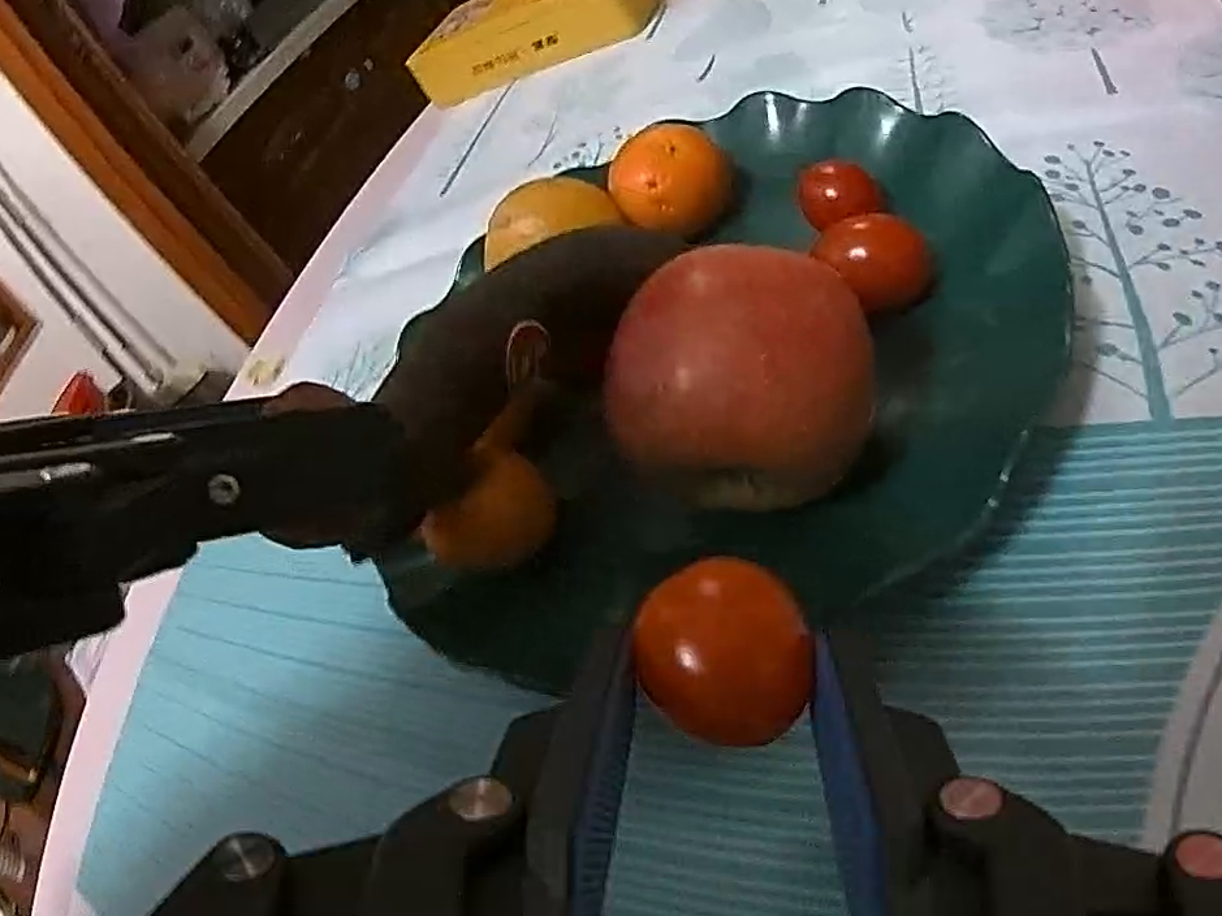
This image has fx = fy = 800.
**To push the plate at pixel column 974, row 363 off the farther of the photo's left and right edges, which side of it do I poke, left or right?**
right

**Which way should a virtual pan shift the view, left or right, so that the little red tomato at pixel column 880, row 251 drifts toward the centre?**
right

